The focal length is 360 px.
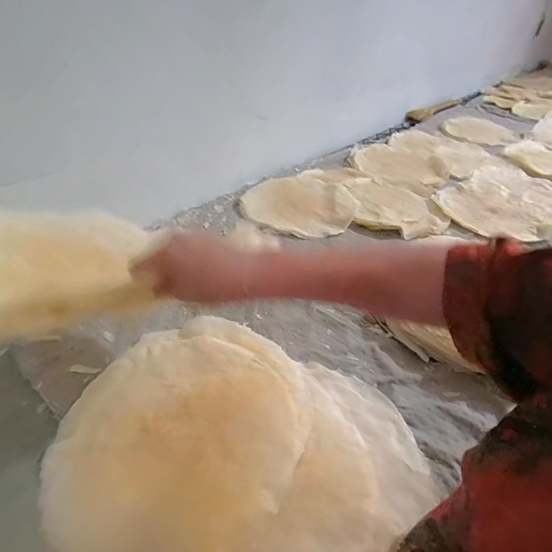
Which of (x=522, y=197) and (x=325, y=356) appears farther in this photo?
(x=522, y=197)

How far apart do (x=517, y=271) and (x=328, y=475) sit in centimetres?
40.0

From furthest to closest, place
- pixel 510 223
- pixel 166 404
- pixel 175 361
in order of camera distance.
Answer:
1. pixel 510 223
2. pixel 175 361
3. pixel 166 404

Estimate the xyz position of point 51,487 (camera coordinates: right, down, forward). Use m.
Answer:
(-0.315, 0.297, 0.501)

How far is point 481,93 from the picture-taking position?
2.06 meters

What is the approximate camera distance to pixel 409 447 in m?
0.58

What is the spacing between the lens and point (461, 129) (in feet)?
5.61

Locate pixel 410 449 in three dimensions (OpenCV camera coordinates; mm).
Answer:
(216, 280, 575)

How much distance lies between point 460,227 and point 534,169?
55.3 centimetres

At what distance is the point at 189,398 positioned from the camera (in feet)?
2.03

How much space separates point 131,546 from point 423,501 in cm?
39.8

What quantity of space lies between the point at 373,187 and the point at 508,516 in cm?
119.2

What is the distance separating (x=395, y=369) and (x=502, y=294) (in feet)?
1.45

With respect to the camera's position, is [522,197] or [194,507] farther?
[522,197]

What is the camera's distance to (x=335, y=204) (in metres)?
1.18

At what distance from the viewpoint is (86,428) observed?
0.57m

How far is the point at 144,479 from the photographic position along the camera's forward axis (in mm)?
504

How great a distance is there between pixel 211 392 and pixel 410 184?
1097 mm

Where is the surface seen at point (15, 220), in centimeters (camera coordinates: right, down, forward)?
(-33.5, -7.1, 46.0)

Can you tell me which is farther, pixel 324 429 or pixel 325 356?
pixel 325 356

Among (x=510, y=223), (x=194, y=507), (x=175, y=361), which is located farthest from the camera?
(x=510, y=223)

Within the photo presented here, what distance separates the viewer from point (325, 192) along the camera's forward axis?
1.24m

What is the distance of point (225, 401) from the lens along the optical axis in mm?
617
